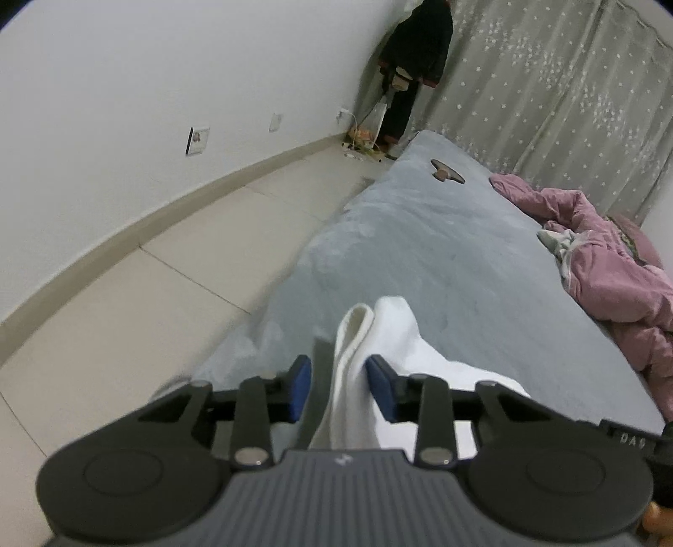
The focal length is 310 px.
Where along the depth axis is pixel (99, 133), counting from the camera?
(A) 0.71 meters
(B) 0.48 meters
B
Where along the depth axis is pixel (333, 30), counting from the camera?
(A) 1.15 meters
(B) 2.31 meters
A
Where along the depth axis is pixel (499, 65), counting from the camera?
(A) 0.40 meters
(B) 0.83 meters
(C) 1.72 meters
C
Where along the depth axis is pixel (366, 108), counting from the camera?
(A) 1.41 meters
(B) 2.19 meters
B
